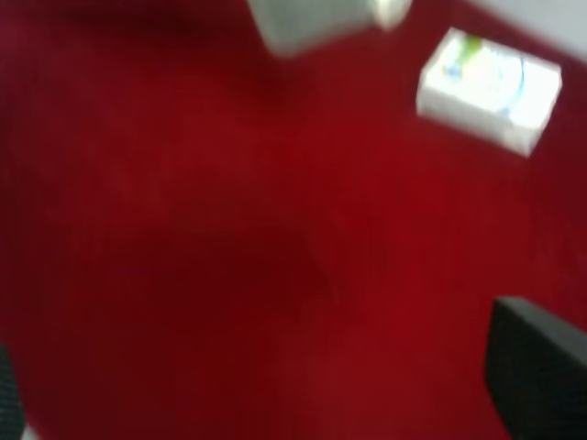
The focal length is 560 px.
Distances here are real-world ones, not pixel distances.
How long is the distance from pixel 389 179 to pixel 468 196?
0.07 meters

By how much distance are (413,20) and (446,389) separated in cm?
35.5

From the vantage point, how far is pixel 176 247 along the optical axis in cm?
44.3

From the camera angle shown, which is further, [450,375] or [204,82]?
[204,82]

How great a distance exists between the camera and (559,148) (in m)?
0.48

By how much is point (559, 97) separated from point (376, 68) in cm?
16.3

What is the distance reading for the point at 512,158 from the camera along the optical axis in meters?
0.47

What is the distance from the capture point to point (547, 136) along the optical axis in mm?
482

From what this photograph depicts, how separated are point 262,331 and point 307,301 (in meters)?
0.04

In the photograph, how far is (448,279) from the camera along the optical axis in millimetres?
424

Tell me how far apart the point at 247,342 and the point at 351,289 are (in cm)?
8.7

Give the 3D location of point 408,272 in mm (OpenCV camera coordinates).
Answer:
(83, 31, 427)

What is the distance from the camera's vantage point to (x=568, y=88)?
0.51 meters

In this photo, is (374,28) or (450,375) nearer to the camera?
(450,375)

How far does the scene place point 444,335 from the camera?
402 millimetres

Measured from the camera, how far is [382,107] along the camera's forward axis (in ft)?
1.66

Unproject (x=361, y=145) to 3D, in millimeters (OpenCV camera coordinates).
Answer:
(54, -75, 486)

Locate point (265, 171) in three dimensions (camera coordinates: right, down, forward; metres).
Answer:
(-0.028, -0.051, 0.477)

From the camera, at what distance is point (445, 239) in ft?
1.44

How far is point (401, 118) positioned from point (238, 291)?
0.696ft

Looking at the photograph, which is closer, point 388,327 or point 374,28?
point 388,327
